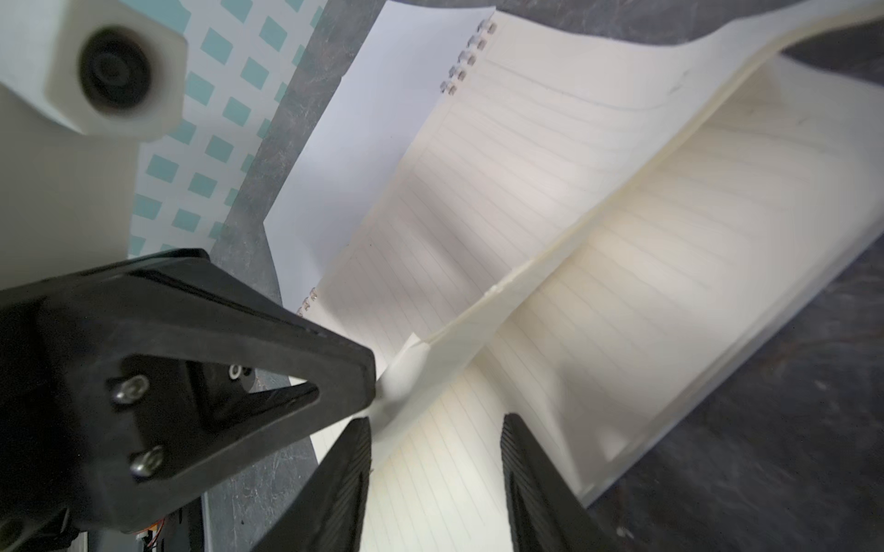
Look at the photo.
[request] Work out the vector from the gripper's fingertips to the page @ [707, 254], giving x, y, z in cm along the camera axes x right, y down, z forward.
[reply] (9.0, -5.5, 0.8)
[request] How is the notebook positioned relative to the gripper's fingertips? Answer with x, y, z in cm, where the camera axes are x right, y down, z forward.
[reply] (7.4, -7.4, 2.6)
